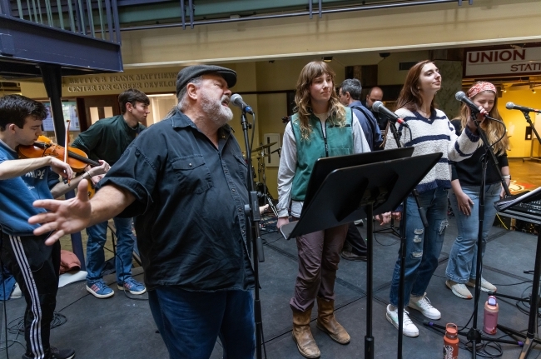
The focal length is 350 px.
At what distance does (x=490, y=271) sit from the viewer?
340 centimetres

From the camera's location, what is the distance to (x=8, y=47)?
2.44 m

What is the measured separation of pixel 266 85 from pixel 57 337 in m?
5.27

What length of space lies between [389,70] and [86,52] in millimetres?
4842

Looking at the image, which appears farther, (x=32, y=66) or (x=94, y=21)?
(x=94, y=21)

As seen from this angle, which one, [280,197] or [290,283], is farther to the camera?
[290,283]

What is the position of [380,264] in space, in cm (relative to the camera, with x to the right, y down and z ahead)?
(114, 88, 365)

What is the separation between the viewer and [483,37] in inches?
145

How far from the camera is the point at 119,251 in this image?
3.21m

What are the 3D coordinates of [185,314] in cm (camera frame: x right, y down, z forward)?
(-34, 54, 141)

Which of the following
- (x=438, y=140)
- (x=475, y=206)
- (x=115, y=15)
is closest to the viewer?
(x=438, y=140)

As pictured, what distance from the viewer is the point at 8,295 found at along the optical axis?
3258 mm

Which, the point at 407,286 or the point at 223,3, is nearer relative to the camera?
the point at 407,286

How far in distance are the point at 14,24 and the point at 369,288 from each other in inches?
114

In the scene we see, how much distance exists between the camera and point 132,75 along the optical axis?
641cm

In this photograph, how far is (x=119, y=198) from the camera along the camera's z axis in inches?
46.9

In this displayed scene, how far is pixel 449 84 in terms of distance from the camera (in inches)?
224

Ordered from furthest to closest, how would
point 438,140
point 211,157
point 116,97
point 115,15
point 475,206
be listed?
point 116,97 → point 115,15 → point 475,206 → point 438,140 → point 211,157

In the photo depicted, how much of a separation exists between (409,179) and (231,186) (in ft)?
2.35

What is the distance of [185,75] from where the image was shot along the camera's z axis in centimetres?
151

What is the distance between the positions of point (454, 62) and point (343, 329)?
16.3 ft

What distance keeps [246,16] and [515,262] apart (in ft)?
13.1

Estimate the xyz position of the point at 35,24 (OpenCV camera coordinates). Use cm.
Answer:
(-176, -116, 265)
